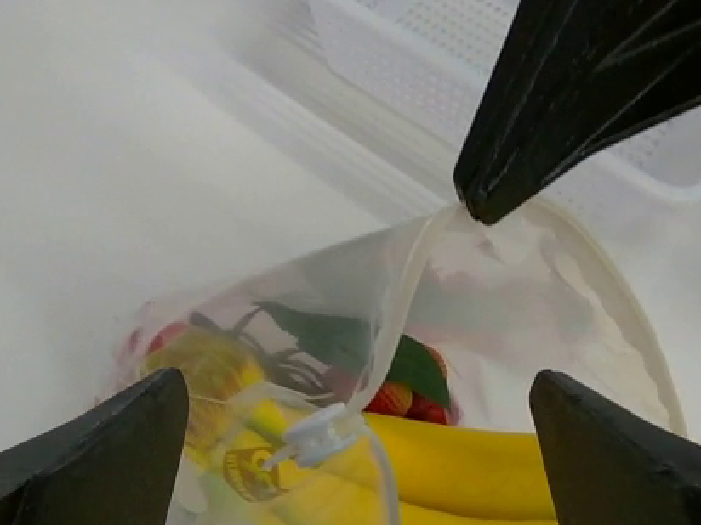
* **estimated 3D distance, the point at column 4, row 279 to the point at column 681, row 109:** 16.7 inches
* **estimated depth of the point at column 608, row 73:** 5.2 inches
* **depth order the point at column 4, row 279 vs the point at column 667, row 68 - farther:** the point at column 4, row 279
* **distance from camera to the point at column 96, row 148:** 19.9 inches
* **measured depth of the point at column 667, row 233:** 20.3 inches
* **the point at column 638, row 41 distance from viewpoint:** 5.1 inches
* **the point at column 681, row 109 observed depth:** 5.8 inches
